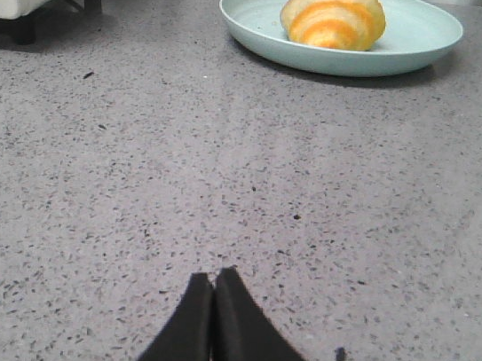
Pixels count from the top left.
axial distance tip to the plate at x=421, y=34 ... 0.31 metres.
end effector tip to the bread distance ... 0.28 metres.
sideways alignment to the plate ... Right by 0.18 metres.
the plate up/down from approach axis (gripper frame) ... Up by 0.06 metres.
